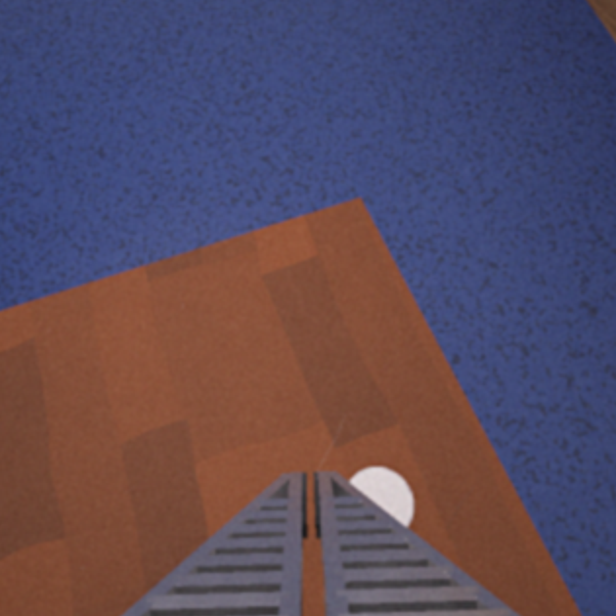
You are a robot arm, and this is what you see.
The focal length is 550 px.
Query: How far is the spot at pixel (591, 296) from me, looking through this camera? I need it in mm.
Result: 355 millimeters.
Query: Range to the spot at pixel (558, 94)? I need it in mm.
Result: 439 millimeters.
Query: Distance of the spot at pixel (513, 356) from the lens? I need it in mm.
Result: 337 millimeters.
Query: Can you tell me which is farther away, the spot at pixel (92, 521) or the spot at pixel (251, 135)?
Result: The spot at pixel (251, 135).
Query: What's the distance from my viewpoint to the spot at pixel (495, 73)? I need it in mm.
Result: 452 millimeters.
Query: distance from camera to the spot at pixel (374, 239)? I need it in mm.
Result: 379 millimeters.
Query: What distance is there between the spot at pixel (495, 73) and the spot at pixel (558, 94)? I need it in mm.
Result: 53 millimeters.
